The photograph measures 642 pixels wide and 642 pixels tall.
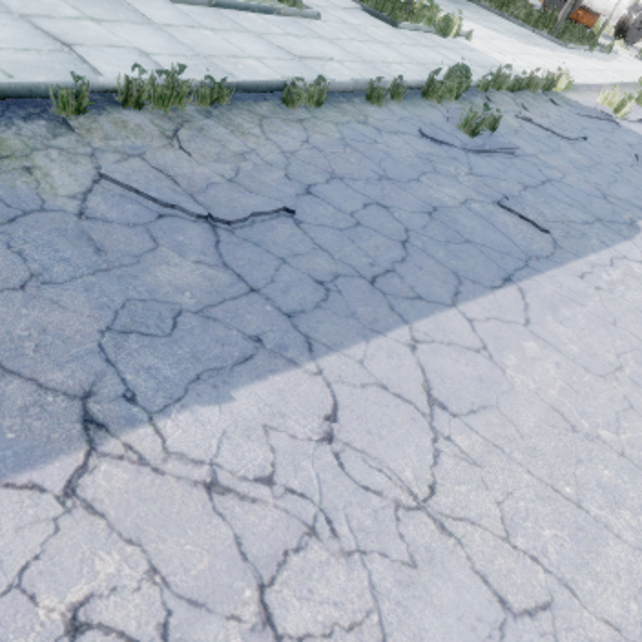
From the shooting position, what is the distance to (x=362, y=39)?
40.6 feet

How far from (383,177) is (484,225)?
4.00 feet

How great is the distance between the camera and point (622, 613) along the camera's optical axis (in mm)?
3013

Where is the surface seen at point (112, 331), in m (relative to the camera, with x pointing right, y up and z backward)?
(-1.21, -0.07, -3.30)

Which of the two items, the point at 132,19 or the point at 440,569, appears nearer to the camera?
the point at 440,569

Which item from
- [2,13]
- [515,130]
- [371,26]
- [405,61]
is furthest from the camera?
[371,26]

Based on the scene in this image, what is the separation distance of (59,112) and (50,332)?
9.57 ft

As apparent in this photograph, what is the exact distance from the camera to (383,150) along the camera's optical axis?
294 inches

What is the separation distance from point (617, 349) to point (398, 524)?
3.42m

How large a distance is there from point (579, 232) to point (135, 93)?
5412 millimetres

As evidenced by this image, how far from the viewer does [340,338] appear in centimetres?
404

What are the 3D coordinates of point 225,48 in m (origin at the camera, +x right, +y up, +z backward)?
(-1.39, 3.80, -8.56)

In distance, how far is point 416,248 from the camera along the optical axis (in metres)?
5.59

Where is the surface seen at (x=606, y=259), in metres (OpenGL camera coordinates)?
(3.30, 0.67, -7.16)

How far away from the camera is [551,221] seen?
756 cm

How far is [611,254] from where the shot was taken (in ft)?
24.2

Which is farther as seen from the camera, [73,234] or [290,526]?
[73,234]

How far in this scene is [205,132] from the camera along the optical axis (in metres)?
6.01

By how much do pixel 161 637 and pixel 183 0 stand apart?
391 inches

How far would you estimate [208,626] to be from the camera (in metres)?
2.19

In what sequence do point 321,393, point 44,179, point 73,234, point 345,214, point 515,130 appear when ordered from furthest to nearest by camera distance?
point 515,130 > point 345,214 > point 44,179 > point 73,234 > point 321,393

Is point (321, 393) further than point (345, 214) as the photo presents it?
No

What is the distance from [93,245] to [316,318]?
5.21 feet
